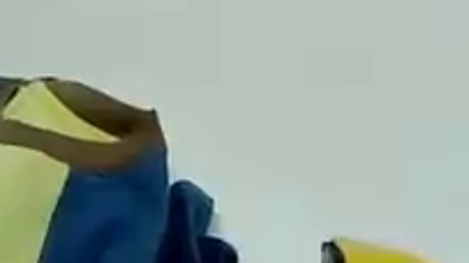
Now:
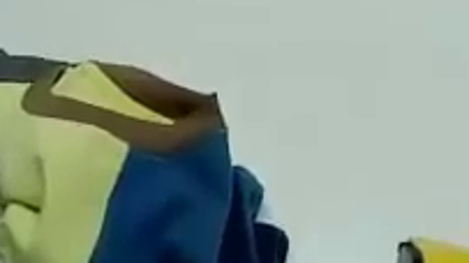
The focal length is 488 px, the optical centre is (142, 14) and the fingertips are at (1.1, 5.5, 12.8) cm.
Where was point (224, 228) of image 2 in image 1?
[158, 248]
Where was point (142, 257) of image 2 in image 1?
out of view
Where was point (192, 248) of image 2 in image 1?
out of view
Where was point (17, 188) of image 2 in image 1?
out of view
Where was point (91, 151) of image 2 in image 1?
[29, 175]
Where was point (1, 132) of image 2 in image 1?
out of view
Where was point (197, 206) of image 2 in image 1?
[134, 226]
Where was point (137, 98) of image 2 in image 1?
[83, 116]
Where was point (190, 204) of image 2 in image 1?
[128, 224]
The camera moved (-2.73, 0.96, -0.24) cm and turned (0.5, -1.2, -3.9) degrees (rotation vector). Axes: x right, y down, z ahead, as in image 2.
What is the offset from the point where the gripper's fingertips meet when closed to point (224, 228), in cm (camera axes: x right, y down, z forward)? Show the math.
Same point in image 1: (158, 248)
Lens distortion: too large to triangulate
Depth by eye: about 17.3 cm
Right of the camera: about 3.2 cm
Down from the camera: about 8.3 cm
Offset = (right, down, depth) - fingertips = (3.2, 8.3, 17.3) - (1.1, 5.5, 12.8) = (2.1, 2.8, 4.5) cm
Between the fingers? no
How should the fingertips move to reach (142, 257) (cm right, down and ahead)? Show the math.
Same point in image 1: out of view, so can't triangulate
Depth by eye: about 17.3 cm
Right of the camera: about 0.0 cm
Down from the camera: about 9.5 cm
Offset = (right, down, depth) - fingertips = (0.0, 9.5, 17.3) - (1.1, 5.5, 12.8) = (-1.1, 4.0, 4.5) cm
Between the fingers? no
